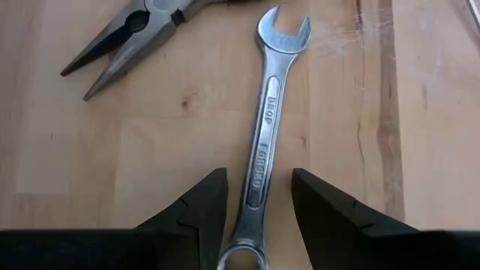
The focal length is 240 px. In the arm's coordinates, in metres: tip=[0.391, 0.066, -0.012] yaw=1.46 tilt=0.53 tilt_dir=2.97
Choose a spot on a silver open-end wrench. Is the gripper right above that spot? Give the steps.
Silver open-end wrench: at (282, 47)
Where the gripper would land: (264, 179)
Offset right in the image ~ 0.006 m
Offset up in the image ~ 0.056 m
Image right, in the arm's axes = (cos(yaw), sin(yaw)) = (cos(1.46), sin(1.46)) = (0.111, 0.994)
Image up, in the arm's axes = (-sin(yaw), cos(yaw)) = (-0.994, 0.111)
Move = offset right * image right + offset up * image up = 0.006 * (0.111, 0.994) + 0.056 * (-0.994, 0.111) = (-0.055, 0.012) m
New position = tip + move = (0.391, 0.066) + (-0.055, 0.012) = (0.336, 0.078) m
Length of the move = sqrt((-0.055)**2 + 0.012**2) = 0.056 m
Lined up (within 0.02 m)? 0.056 >= 0.02, so no
